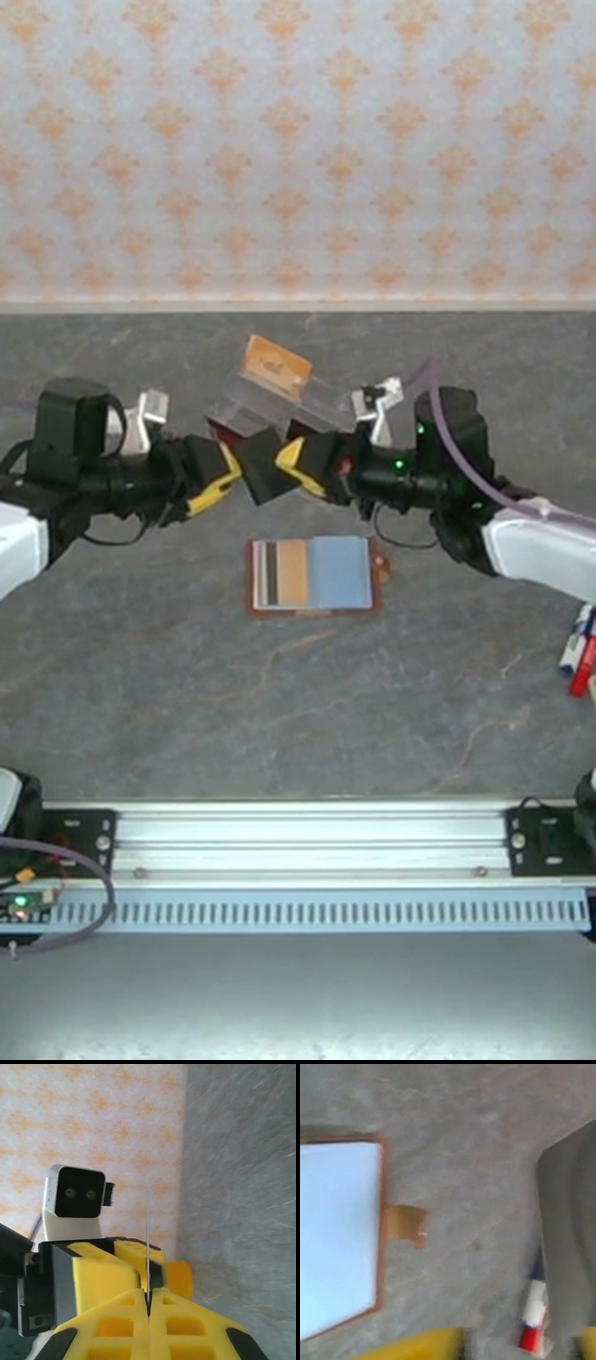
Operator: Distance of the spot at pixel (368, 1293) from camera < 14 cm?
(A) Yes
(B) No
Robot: B
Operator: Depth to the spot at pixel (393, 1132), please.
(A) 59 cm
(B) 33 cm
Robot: B
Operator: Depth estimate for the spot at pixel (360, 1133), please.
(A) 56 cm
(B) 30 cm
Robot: B
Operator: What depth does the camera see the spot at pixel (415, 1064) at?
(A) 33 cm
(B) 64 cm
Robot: A
